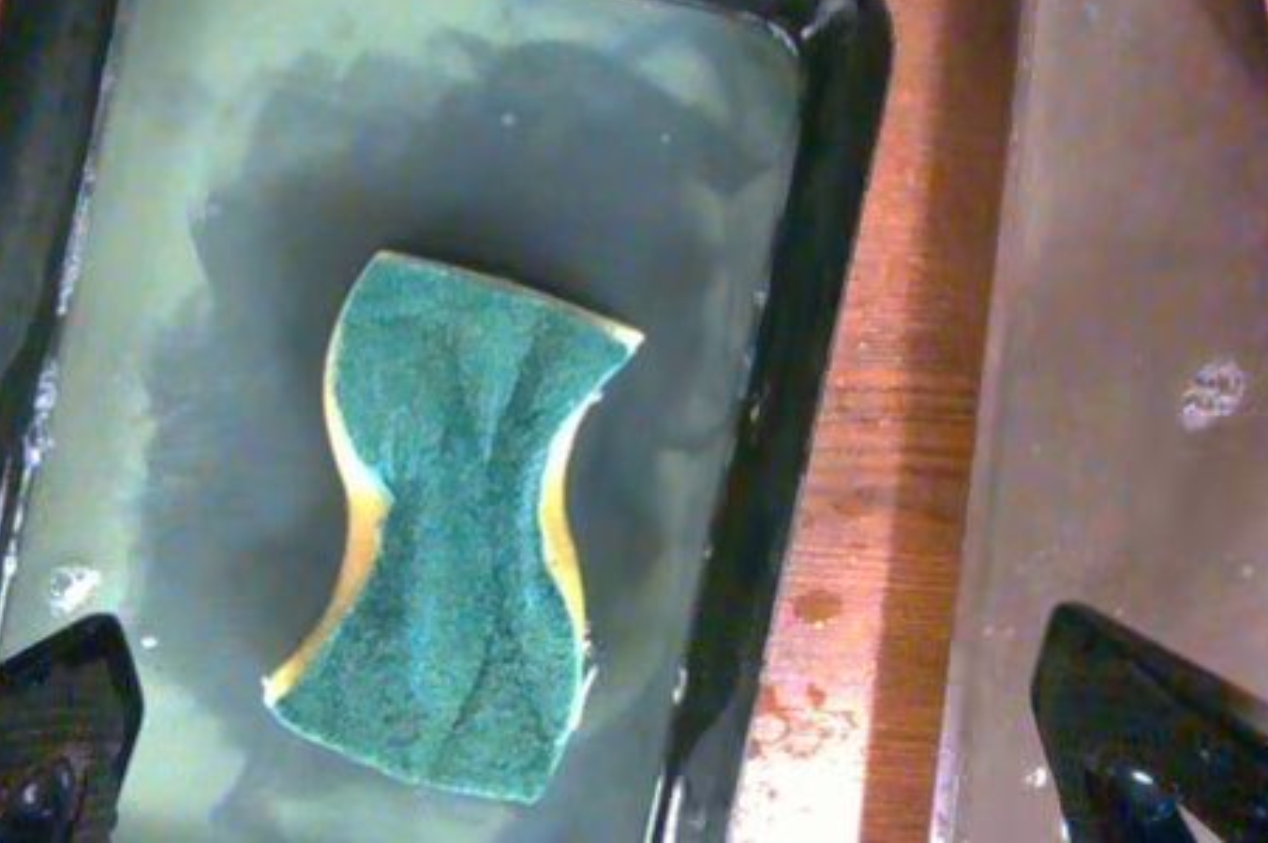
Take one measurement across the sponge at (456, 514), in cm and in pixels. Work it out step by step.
True size ≈ 11.5 cm
Opposite edges: (407, 779), (500, 282)
Size in the image = sqrt((500 - 407)^2 + (779 - 282)^2) = 506 px
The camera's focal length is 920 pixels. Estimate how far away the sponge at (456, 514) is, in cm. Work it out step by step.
Distance = focal length * true size / size in the image = 920 * 11.5 / 506 = 20.9 cm
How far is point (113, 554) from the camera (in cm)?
22.4
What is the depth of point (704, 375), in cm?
24.2
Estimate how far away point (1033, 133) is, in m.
0.255
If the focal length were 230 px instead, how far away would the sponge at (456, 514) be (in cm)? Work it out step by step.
Distance = focal length * true size / size in the image = 230 * 11.5 / 506 = 5.2 cm
